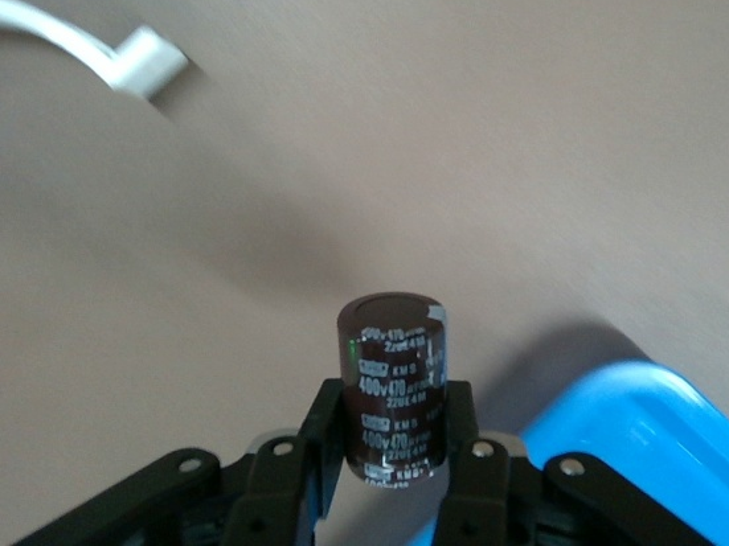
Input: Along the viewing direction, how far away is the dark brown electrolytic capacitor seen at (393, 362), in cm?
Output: About 12.8 cm.
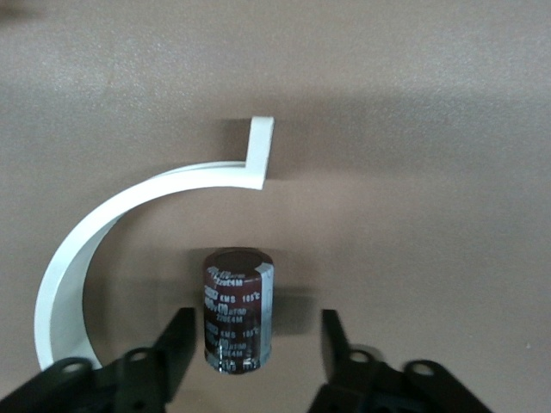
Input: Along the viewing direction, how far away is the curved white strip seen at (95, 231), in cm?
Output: About 12.4 cm.
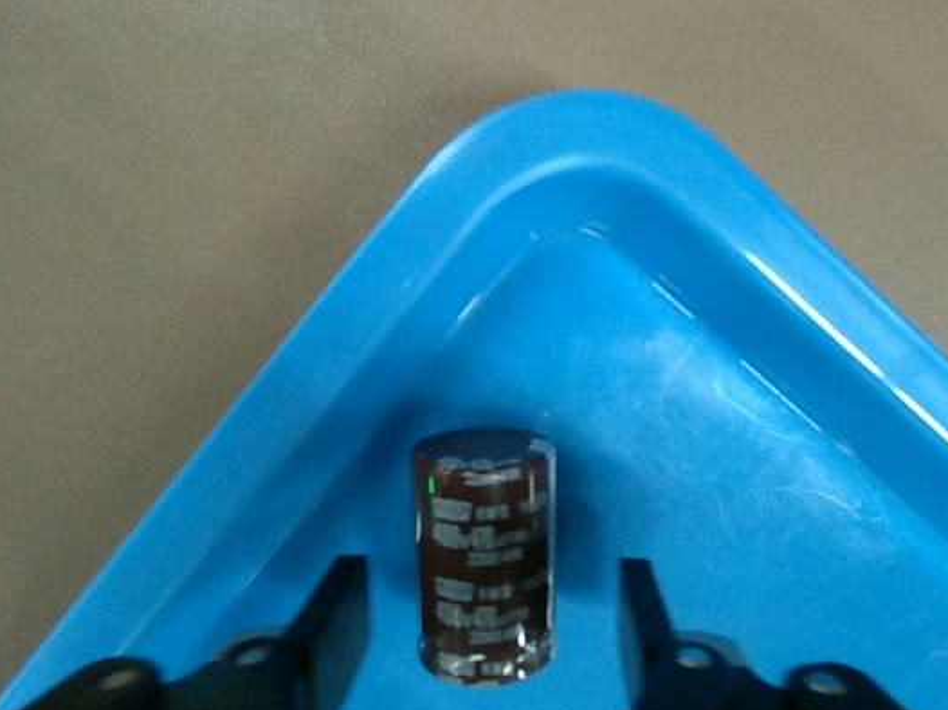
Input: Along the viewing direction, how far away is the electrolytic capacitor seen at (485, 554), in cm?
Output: About 13.9 cm.
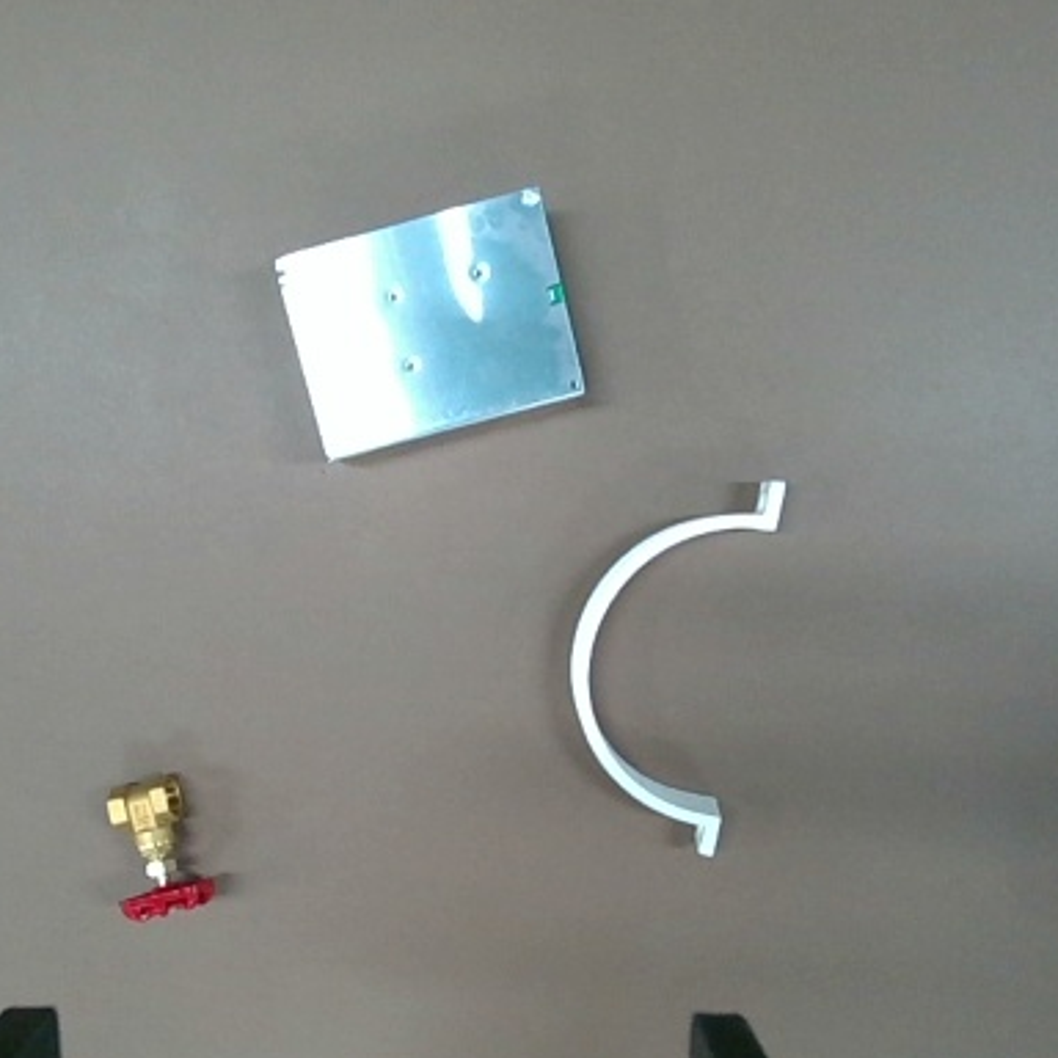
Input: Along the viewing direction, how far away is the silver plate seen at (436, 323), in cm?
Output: About 51.2 cm.
